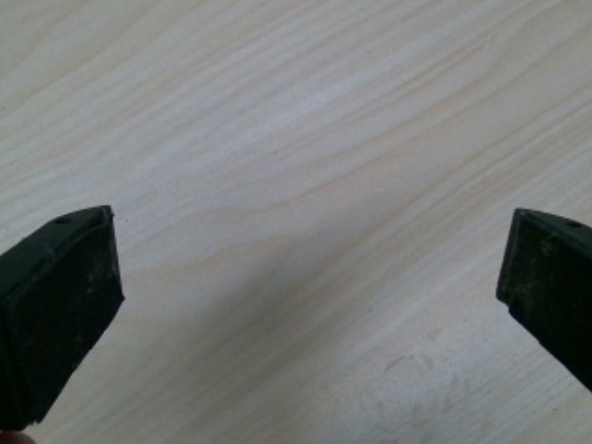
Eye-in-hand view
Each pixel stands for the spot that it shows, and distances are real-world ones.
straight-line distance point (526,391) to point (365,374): 2.4 in
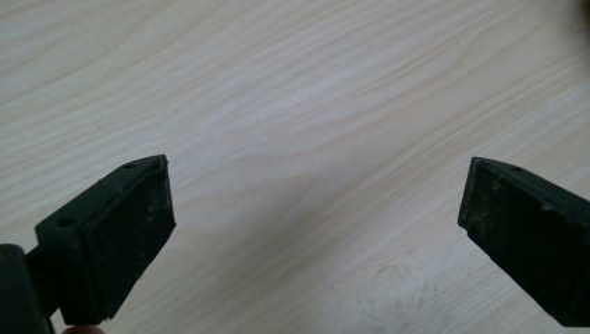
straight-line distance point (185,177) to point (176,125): 1.1 in
